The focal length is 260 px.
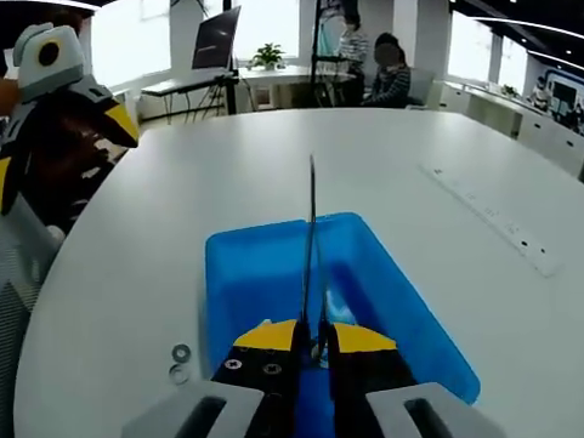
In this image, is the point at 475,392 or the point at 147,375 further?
the point at 147,375

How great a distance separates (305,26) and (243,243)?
15.056 feet

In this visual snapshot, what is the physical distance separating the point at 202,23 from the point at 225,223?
101.1 centimetres

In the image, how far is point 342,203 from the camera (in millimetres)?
313

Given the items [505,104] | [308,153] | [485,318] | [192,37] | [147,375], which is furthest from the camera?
[192,37]

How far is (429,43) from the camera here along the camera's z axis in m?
2.97

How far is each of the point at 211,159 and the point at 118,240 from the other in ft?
0.76

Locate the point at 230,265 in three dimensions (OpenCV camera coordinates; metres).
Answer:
(-0.049, 0.036, 0.195)

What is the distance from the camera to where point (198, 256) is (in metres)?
0.24

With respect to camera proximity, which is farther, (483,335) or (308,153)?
(308,153)

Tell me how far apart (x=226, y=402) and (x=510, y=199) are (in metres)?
0.46

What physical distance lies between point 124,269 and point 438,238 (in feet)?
1.11

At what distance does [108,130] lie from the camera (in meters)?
0.17

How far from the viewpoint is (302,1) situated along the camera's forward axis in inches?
124.28

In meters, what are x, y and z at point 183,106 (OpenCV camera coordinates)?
(-1.878, -1.878, 3.790)

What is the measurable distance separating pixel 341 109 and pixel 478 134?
456mm

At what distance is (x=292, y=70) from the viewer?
91.96 inches

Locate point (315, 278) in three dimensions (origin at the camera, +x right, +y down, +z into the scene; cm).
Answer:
(1.9, 5.1, 21.4)

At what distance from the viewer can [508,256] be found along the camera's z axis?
215mm

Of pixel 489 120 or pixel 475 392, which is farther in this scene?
pixel 489 120

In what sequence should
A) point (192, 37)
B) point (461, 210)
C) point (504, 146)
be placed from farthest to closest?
1. point (192, 37)
2. point (504, 146)
3. point (461, 210)

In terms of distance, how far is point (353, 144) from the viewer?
1.582 feet

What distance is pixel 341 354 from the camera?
82mm
